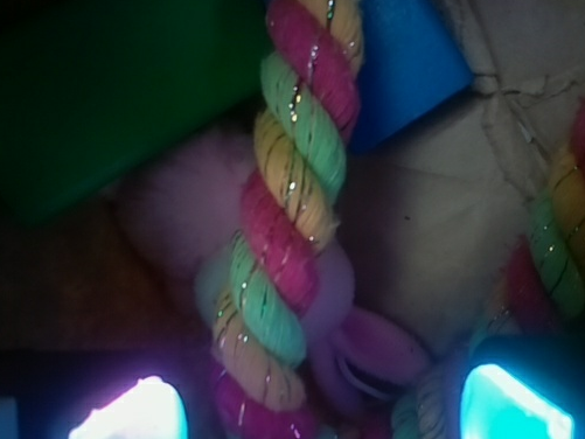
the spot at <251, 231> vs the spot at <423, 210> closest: The spot at <251, 231>
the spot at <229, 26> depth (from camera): 3 inches
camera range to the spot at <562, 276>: 3 inches
